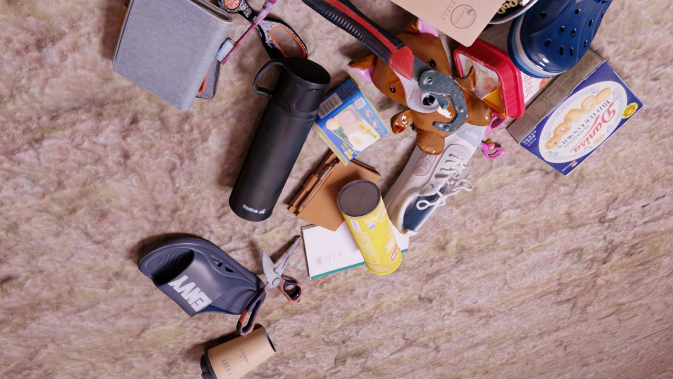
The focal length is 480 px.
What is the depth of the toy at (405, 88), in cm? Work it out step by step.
Edge pixels: (415, 19), (487, 126)
Actual size parallel to the image plane ≈ 17.6 cm
Apparent size = √((487 − 415)² + (126 − 19)²) = 129 px
Depth = focal length × actual size / apparent size = 480 × 17.6 / 129 = 65.5 cm
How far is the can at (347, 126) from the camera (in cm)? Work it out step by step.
Edge pixels: (327, 96), (367, 148)
Actual size parallel to the image plane ≈ 9.4 cm
Apparent size = √((367 − 327)² + (148 − 96)²) = 66 px
Depth = focal length × actual size / apparent size = 480 × 9.4 / 66 = 68.4 cm
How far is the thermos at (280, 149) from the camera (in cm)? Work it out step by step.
Edge pixels: (301, 58), (237, 216)
Actual size parallel to the image plane ≈ 23.2 cm
Apparent size = √((301 − 237)² + (216 − 58)²) = 170 px
Depth = focal length × actual size / apparent size = 480 × 23.2 / 170 = 65.5 cm
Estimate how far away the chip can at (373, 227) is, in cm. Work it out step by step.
Edge pixels: (352, 181), (385, 274)
Actual size parallel to the image plane ≈ 16.8 cm
Apparent size = √((385 − 352)² + (274 − 181)²) = 99 px
Depth = focal length × actual size / apparent size = 480 × 16.8 / 99 = 81.5 cm
